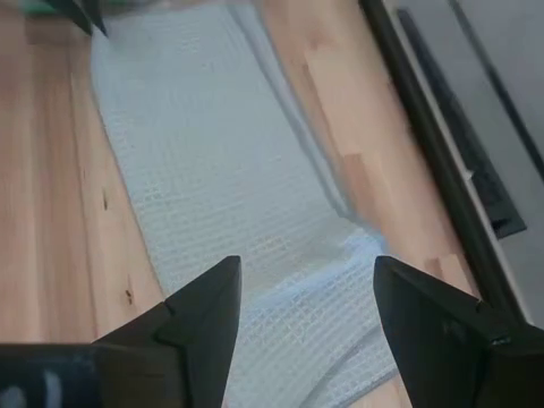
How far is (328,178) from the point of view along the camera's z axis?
34.5 cm

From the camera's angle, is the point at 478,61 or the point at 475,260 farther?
the point at 478,61

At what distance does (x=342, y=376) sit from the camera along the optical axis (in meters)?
0.28

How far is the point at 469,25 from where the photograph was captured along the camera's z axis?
190.2cm

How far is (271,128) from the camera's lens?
0.35 m

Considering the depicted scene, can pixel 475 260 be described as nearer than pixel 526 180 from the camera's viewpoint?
Yes

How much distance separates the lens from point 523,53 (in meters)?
1.92

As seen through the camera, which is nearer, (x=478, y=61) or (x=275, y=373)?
(x=275, y=373)

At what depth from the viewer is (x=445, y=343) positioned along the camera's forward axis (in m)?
0.07

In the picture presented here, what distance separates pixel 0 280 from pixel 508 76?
2.20 meters

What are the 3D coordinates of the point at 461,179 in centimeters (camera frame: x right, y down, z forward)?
(19.0, -2.4, 36.4)

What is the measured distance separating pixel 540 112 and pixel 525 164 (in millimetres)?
372

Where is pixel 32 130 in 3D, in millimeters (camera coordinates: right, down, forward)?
(-194, -59, 296)

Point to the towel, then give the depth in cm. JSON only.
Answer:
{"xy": [217, 149], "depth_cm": 33.0}

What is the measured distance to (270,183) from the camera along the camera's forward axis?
1.082 feet

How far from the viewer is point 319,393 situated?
0.28m

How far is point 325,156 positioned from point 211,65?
0.14m

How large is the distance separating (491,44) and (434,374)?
2292 mm
